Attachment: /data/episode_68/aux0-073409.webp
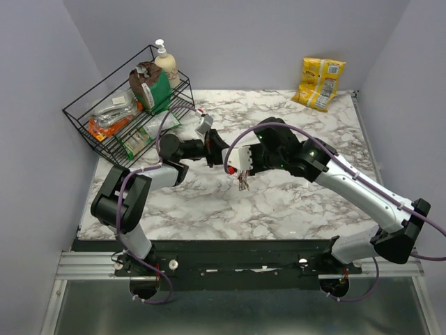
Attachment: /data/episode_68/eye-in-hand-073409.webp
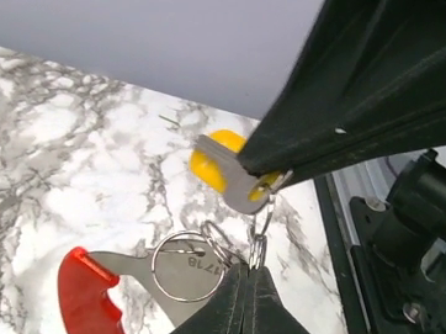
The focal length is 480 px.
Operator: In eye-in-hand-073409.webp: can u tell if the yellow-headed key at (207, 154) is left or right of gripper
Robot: left
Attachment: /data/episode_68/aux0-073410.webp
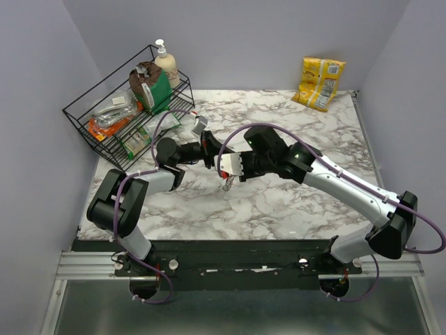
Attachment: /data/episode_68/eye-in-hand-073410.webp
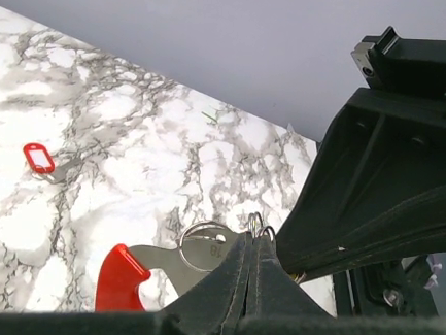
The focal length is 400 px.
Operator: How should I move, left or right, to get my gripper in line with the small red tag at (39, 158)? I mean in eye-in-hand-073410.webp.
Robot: left
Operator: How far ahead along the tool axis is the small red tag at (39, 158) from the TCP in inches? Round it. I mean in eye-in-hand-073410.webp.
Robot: 9 inches
